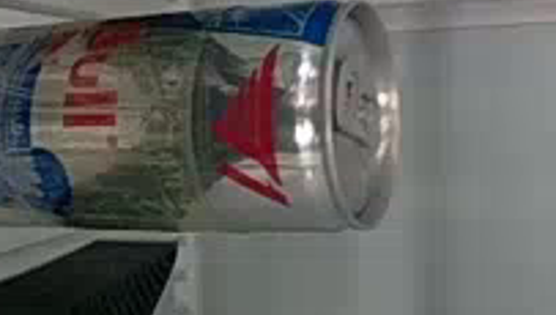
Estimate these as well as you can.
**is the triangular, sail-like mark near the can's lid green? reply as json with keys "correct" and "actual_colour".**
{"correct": false, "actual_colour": "red"}

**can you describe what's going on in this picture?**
a shiny drink can with red, blue and silver printing appears sideways in the frame, with its lid and pull tab toward the right. the background is mostly plain pale grey, and there's a dark ridged object at the bottom left. the image is quite blurry.

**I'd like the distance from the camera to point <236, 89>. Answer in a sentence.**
It's roughly 0.125 m from the lens.

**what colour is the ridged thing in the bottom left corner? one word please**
black

